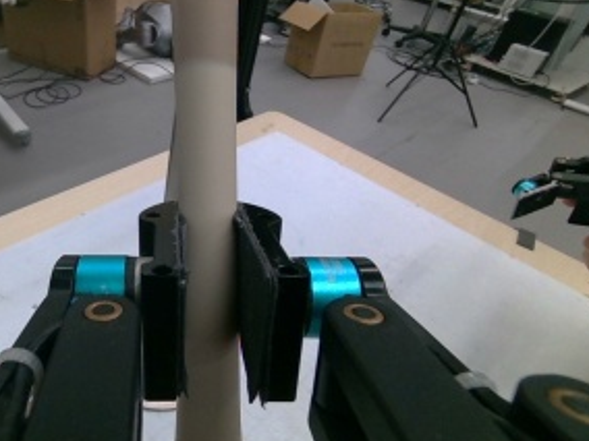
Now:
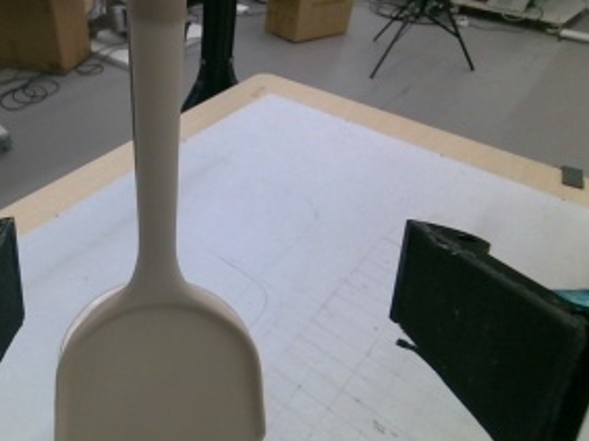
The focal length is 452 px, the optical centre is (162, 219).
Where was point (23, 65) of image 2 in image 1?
[50, 66]
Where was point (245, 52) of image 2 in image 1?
[262, 82]
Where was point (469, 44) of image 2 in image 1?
[475, 102]
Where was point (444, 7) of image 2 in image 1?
[457, 63]
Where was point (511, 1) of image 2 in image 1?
[521, 65]
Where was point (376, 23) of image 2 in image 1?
[391, 70]
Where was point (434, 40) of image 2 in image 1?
[443, 93]
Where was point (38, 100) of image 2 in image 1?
[60, 101]
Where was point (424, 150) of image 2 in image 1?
[402, 199]
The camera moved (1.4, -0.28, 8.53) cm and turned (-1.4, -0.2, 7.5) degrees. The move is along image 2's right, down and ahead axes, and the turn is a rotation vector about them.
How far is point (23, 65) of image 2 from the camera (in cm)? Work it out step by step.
In image 1: (50, 66)
Lens distortion: small
With the camera's turn undone = (50, 66) rotated by (1.4, 0.2, -7.5) degrees = (31, 70)
Parallax in x = 31 - 23 = 8 px, too small to triangulate
Estimated depth ≈ 234.3 cm
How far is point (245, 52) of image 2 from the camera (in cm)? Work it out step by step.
In image 1: (262, 82)
Lens distortion: small
With the camera's turn undone = (262, 82) rotated by (1.4, 0.2, -7.5) degrees = (245, 58)
Parallax in y = 58 - 52 = 6 px, too small to triangulate
Estimated depth ≈ 253.3 cm
